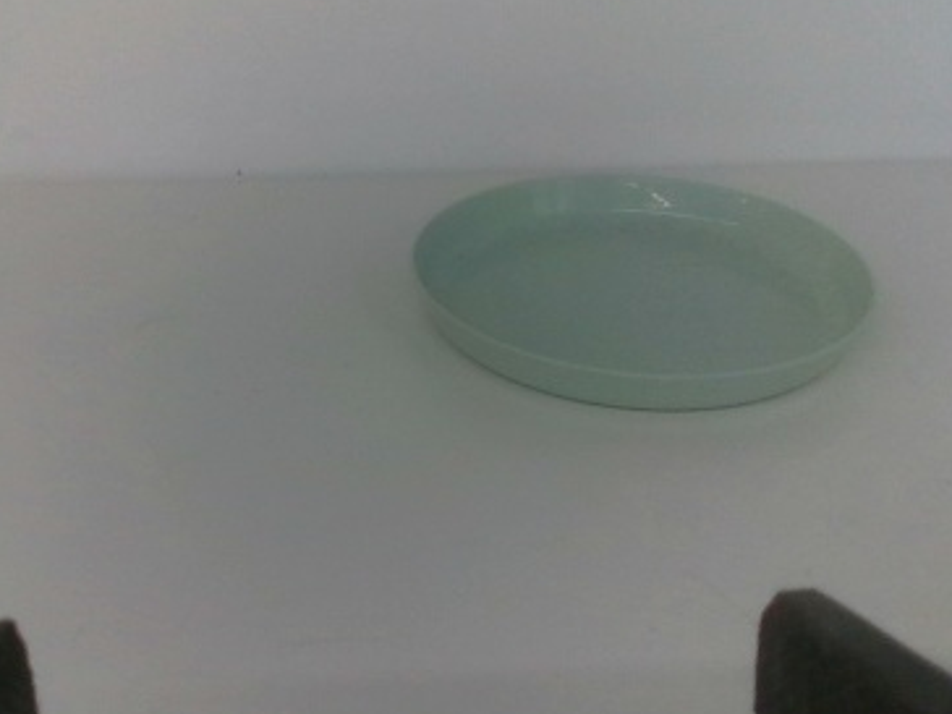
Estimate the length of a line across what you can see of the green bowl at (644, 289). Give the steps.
Actual size: about 18.1 cm
Edges: (425, 291), (874, 291)
Size in pixels = 874 - 425 = 449 px
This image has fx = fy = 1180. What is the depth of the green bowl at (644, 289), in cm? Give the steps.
Depth = focal length * actual size / size in pixels = 1180 * 18.1 / 449 = 47.6 cm
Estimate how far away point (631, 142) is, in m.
0.628
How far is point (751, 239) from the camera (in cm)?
53.9
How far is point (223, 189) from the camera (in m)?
0.618
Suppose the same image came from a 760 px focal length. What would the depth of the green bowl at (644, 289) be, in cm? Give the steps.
Depth = focal length * actual size / size in pixels = 760 * 18.1 / 449 = 30.6 cm
